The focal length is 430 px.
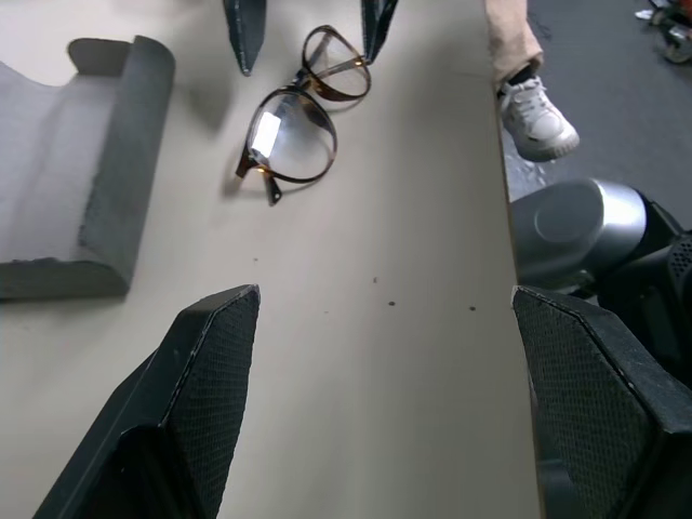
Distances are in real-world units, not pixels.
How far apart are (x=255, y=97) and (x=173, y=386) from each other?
22.9cm

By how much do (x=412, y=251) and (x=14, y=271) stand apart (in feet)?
0.561

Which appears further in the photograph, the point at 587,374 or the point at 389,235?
the point at 389,235

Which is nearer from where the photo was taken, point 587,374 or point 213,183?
point 587,374

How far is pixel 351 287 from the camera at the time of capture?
19.2cm

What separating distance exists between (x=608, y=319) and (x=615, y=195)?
1.144 ft

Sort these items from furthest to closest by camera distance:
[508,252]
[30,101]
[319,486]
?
[30,101] > [508,252] > [319,486]

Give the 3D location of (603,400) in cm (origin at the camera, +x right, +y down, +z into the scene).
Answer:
(4.1, 2.2, 6.7)

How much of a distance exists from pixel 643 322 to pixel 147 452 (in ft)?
1.063

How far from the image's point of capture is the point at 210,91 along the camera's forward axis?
259 mm

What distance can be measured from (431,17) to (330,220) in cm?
18.6

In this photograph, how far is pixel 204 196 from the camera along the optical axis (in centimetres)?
22.0

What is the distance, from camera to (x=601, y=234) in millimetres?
352

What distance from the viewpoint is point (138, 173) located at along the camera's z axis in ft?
0.687

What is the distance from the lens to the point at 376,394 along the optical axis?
0.167 metres

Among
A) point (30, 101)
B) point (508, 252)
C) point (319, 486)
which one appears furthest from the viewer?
point (30, 101)

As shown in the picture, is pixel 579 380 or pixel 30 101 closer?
pixel 579 380

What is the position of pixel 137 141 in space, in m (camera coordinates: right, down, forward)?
(-0.105, -0.061, 0.213)

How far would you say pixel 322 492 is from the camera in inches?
5.74

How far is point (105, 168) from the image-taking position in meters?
0.187

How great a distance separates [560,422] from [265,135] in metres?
0.199

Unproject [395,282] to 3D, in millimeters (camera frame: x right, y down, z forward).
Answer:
(22, 9, 193)

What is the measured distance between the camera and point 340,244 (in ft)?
0.668
